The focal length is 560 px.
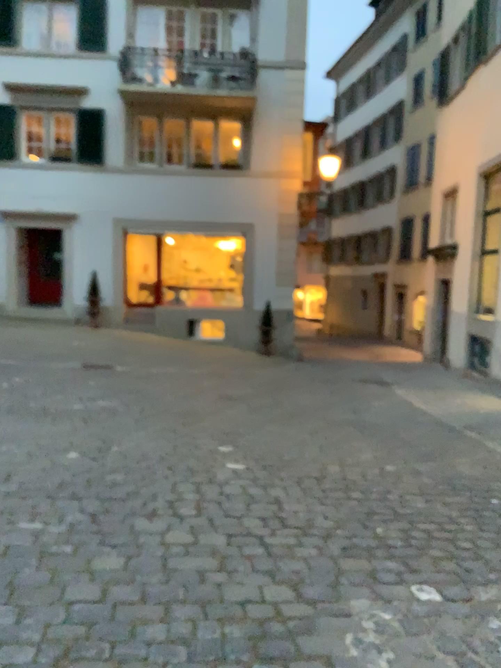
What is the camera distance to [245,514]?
334cm

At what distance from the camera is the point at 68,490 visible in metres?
3.44

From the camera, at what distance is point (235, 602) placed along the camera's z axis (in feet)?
7.68

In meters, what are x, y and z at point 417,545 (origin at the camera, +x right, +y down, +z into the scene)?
(0.93, 1.22, 3.12)

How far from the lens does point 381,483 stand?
166 inches

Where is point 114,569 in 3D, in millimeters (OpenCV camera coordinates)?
(-607, 1092, 2527)

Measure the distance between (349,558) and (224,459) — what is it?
5.67 feet

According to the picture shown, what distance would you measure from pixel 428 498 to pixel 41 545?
2586 millimetres

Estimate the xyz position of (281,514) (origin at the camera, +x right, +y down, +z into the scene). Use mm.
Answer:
(196, 1135, 3396)

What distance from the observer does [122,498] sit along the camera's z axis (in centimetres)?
340

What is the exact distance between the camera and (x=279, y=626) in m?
2.20

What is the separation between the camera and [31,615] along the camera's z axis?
2148 millimetres

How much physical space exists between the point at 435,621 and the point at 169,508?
5.18 feet

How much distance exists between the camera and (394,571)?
277cm

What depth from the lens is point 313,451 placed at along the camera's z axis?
16.0 ft
